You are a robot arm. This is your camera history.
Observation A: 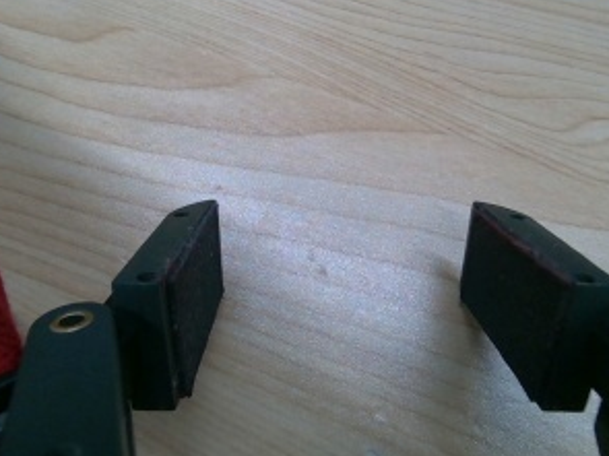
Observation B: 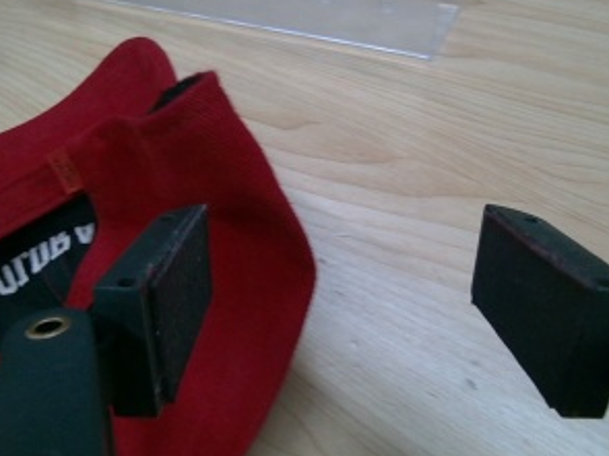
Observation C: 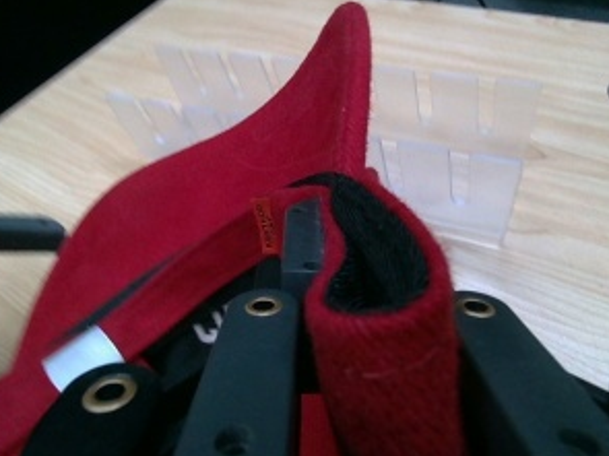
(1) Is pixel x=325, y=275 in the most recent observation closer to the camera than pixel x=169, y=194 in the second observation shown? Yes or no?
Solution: yes
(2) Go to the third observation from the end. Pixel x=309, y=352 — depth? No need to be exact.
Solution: 10 cm
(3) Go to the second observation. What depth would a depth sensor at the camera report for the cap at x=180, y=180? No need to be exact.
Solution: 17 cm
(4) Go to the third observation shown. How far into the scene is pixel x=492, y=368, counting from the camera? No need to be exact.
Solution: 6 cm
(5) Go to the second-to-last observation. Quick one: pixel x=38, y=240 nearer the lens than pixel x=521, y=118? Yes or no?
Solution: yes
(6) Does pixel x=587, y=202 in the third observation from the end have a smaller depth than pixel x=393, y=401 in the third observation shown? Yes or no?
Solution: no
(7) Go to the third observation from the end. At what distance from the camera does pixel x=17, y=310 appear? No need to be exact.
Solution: 11 cm
